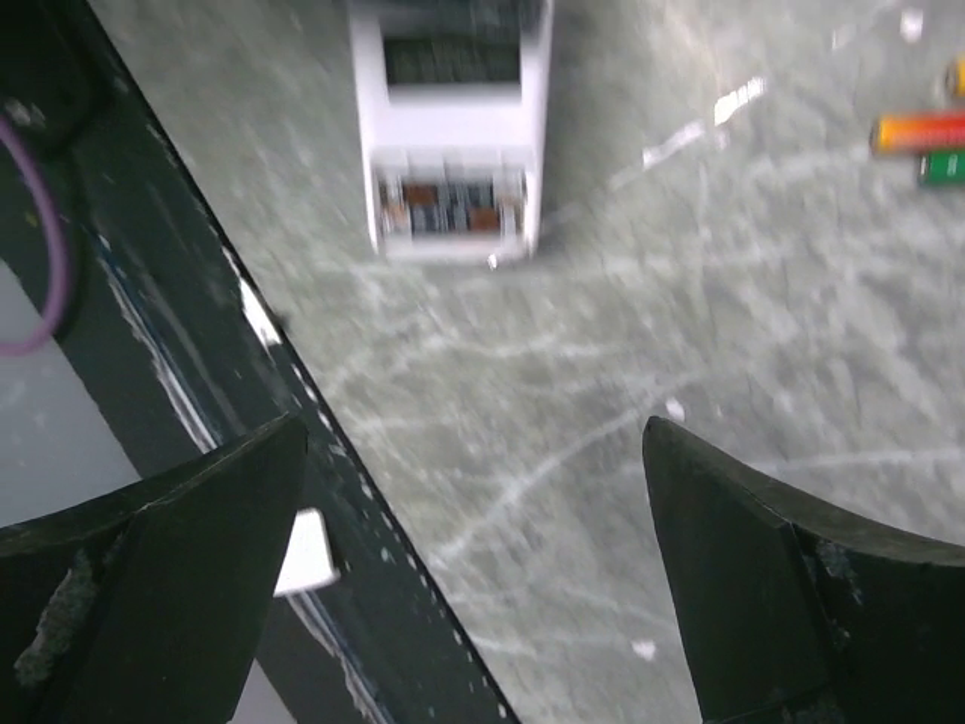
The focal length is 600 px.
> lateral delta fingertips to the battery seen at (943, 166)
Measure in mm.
right: 142 millimeters
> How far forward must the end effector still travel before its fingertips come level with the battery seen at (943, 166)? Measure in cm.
~7.9 centimeters
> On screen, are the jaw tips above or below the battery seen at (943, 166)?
below
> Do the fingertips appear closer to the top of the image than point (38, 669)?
yes
